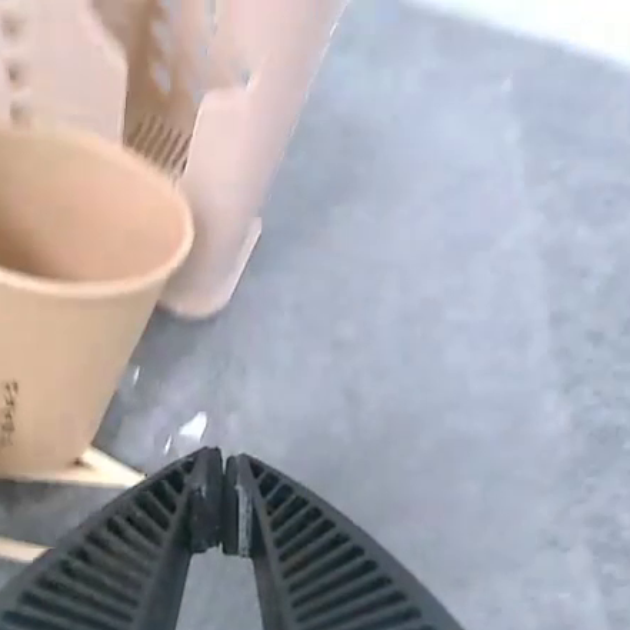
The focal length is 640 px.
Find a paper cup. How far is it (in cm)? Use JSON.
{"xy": [50, 235], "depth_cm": 21.5}
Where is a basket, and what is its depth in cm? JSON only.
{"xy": [63, 57], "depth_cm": 18.6}
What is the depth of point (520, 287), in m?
0.34
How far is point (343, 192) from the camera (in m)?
0.34
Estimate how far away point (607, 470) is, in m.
0.30
